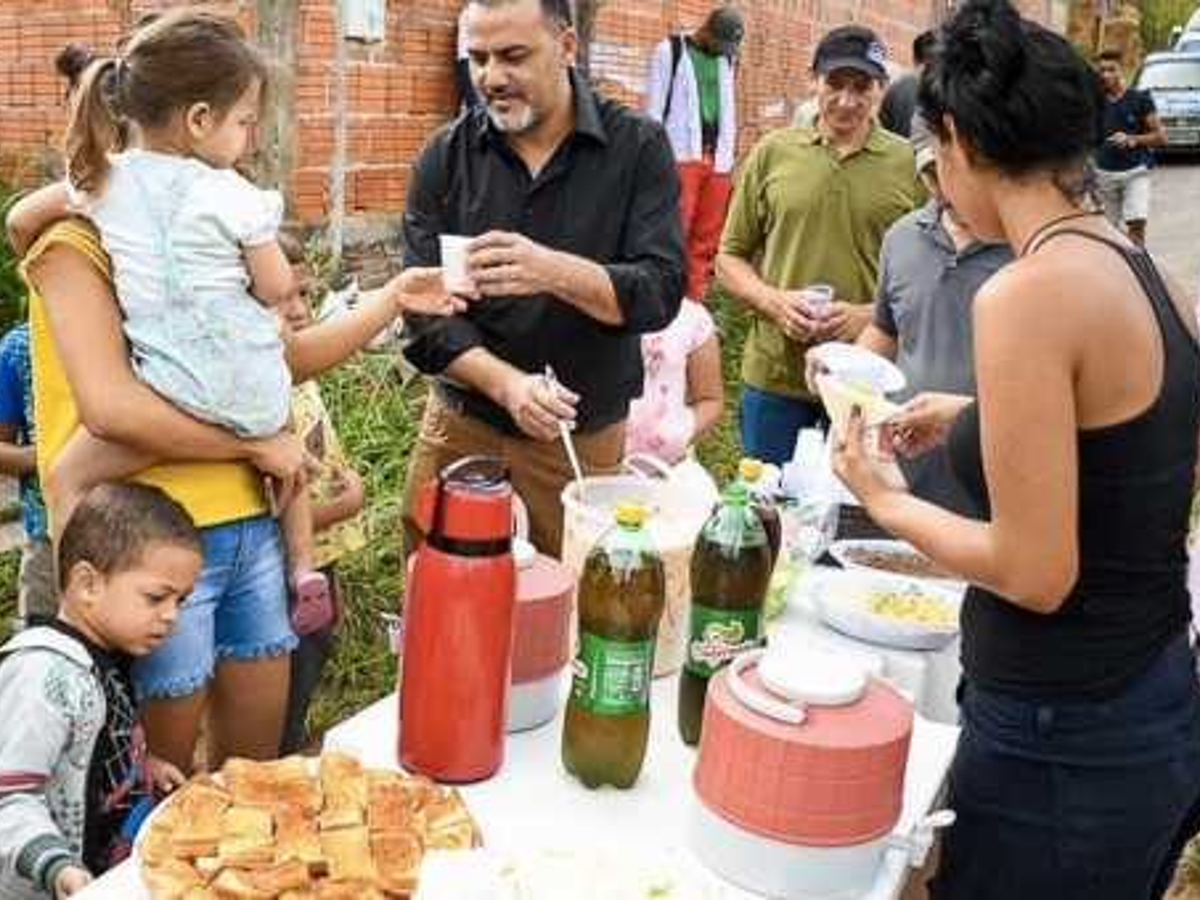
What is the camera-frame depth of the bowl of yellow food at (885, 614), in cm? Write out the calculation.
Edge pixels: (809, 595), (959, 623)
True size across the view ≈ 29.7 cm
Apparent size = √((959 - 809)² + (623 - 595)²) = 153 px
Focal length ≈ 1210 px
Distance = focal length · true size / apparent size = 1210 · 29.7 / 153 = 234.9 cm
